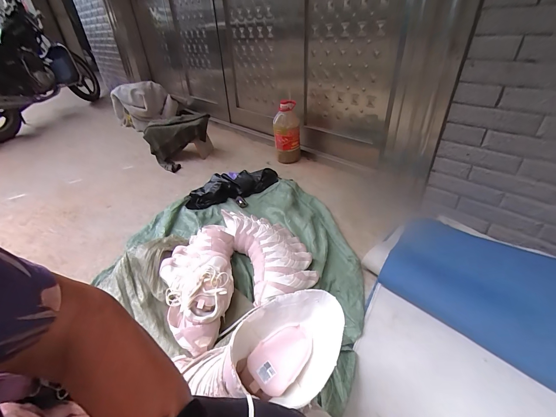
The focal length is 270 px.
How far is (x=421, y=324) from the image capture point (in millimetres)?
763

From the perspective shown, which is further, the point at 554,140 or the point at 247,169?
the point at 247,169

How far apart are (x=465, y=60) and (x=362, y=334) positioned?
905mm

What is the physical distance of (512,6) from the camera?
748 millimetres

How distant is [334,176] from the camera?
1.54m

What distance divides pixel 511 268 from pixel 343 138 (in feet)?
3.40

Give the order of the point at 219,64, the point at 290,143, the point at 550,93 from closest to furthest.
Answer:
1. the point at 550,93
2. the point at 290,143
3. the point at 219,64

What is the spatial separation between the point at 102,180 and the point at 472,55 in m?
1.95

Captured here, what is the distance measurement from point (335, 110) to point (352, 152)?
0.27 meters

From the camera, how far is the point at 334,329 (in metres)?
0.45

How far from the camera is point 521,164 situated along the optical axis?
86.6 cm

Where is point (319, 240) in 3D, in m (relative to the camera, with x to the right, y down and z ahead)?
(0.159, 0.124, 1.024)

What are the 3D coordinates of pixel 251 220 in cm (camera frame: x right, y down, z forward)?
(-10.2, 4.7, 102.6)

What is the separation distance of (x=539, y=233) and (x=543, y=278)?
18.3 cm

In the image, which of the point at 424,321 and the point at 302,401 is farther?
the point at 424,321

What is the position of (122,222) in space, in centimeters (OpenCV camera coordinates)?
(-74.1, 6.8, 128.5)

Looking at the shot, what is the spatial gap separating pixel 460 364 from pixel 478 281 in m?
0.31

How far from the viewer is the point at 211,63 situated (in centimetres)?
220.4

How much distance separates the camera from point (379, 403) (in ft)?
2.04

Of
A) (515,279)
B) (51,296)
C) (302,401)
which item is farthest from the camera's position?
(515,279)

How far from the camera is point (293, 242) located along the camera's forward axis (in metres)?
0.95

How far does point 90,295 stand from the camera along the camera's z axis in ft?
0.85
